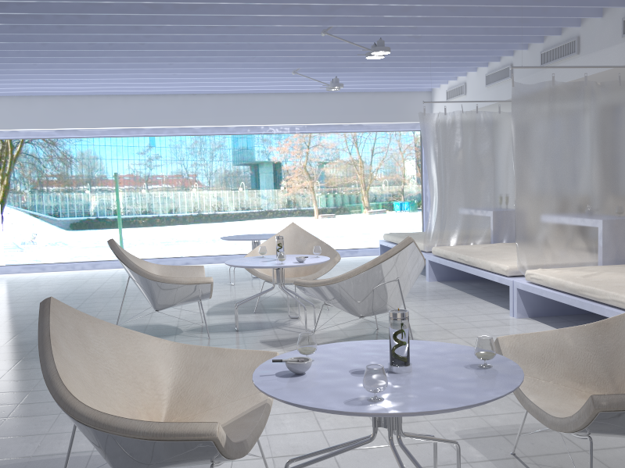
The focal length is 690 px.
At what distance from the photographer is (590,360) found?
2.73 m

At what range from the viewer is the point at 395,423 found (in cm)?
211

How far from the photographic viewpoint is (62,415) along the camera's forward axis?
137 inches

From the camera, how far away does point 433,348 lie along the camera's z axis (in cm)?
237

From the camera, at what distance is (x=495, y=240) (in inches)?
307

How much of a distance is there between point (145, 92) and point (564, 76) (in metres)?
5.73

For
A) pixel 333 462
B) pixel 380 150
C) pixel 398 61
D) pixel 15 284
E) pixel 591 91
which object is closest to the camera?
pixel 333 462

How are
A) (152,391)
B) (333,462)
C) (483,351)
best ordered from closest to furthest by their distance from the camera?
(483,351) < (152,391) < (333,462)

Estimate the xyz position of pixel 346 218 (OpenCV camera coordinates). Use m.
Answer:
(0.59, -0.27, 12.20)

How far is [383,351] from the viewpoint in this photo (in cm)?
236

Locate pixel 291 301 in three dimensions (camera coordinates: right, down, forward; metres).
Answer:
(-0.20, 0.65, 6.64)

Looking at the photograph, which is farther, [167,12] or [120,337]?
[167,12]

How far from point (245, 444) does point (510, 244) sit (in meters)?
5.72

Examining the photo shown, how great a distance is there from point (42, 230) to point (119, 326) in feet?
31.5

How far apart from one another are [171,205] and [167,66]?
425 centimetres

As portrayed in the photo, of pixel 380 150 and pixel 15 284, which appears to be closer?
pixel 15 284

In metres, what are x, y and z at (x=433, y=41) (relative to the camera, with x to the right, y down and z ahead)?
(1.18, -1.88, 6.81)

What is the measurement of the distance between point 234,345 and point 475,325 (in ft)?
6.06

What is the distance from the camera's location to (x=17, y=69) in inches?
298

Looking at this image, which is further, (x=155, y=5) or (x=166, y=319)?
(x=166, y=319)

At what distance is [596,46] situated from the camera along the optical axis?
19.8 feet

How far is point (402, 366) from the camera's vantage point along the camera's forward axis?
208cm

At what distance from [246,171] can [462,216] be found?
511cm
